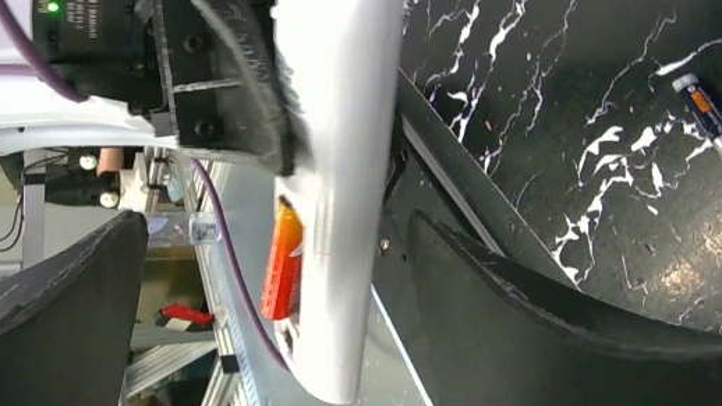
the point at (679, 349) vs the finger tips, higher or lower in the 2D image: Lower
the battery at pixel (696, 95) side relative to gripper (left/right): Right
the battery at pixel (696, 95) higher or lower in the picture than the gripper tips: Higher
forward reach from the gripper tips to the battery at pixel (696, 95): 10 centimetres
